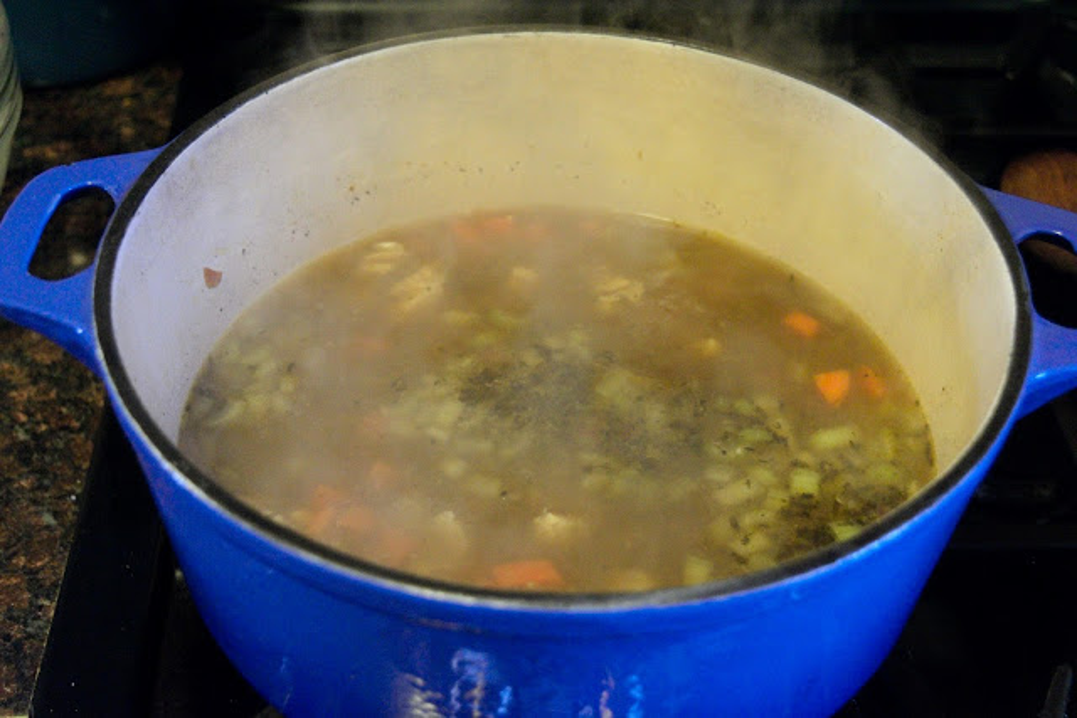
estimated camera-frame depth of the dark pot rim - 43.1 centimeters
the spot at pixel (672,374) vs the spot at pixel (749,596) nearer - The spot at pixel (749,596)
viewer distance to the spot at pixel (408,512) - 57.5 centimeters
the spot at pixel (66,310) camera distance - 50.8 centimeters
